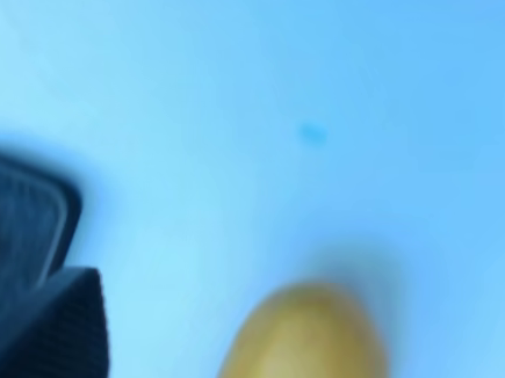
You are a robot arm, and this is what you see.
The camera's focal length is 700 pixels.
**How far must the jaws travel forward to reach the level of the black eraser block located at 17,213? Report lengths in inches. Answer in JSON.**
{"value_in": 4.8}

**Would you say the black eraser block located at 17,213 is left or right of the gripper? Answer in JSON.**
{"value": "left"}

